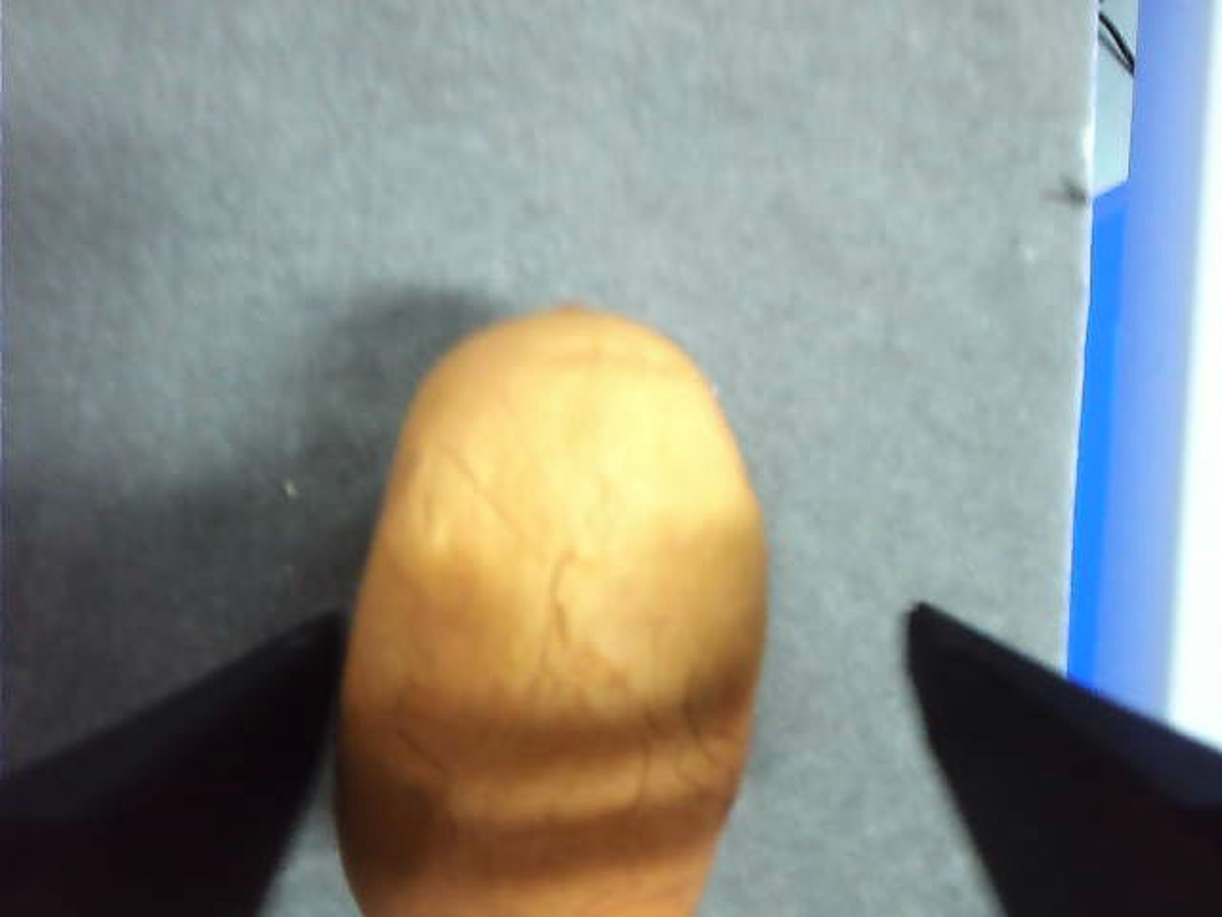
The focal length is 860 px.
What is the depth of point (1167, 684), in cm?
18.6
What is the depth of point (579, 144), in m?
0.157
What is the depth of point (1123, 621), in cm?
19.3
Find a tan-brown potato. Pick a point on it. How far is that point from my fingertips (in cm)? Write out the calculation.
Where the fingertips would meet: pixel (625, 635), depth ≈ 13.3 cm
Tan-brown potato: pixel (558, 631), depth ≈ 9.6 cm
Forward = object depth - fingertip depth = 9.6 - 13.3 = -3.7 cm
Right of the fingertips ≈ -0.7 cm
Down from the fingertips ≈ -0.8 cm
Straight-line distance = sqrt(forward^2 + right^2 + down^2) = sqrt((-3.7)^2 + (-0.7)^2 + (-0.8)^2) = 3.8 cm
